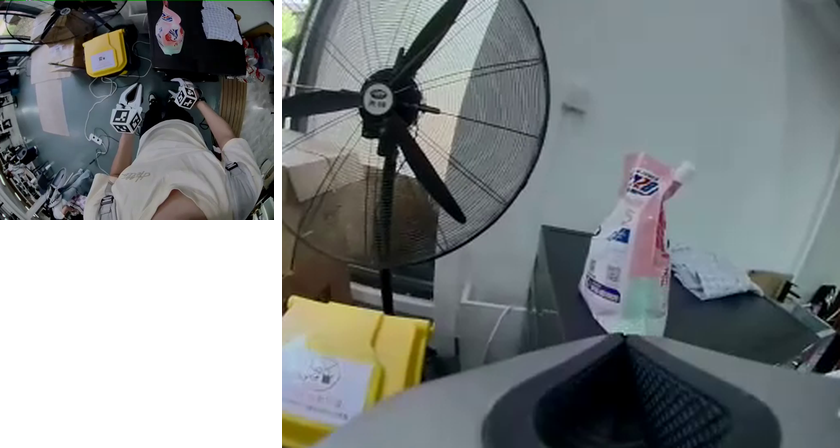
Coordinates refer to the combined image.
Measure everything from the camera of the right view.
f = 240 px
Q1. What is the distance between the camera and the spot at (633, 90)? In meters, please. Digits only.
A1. 0.813

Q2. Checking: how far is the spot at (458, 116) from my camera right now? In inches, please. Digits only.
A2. 22.4

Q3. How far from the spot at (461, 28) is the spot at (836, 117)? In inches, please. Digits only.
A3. 87.1

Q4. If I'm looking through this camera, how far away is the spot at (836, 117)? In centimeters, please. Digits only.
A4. 96.0

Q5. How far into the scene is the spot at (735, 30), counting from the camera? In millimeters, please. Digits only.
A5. 731

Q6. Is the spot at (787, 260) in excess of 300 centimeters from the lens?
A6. no

